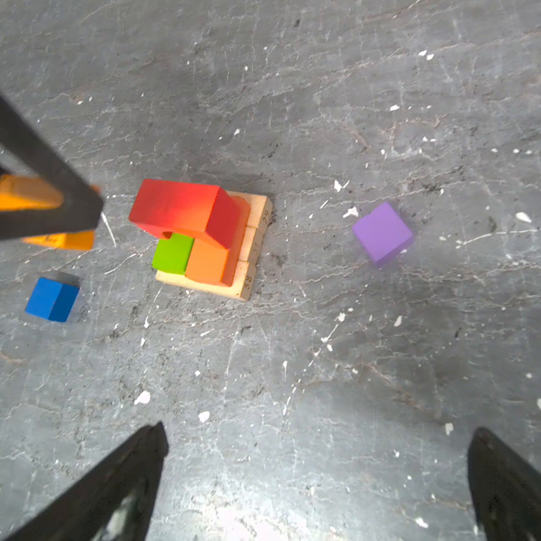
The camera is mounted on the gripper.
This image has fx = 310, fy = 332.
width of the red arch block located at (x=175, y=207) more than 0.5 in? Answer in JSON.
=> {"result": true}
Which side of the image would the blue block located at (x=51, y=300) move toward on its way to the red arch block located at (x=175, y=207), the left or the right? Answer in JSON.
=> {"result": "right"}
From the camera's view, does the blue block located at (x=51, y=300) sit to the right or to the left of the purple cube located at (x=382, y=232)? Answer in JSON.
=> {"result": "left"}
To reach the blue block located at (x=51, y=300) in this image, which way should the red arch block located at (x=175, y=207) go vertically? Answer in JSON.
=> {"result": "down"}
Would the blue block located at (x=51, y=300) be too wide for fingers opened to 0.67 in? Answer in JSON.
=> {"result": true}
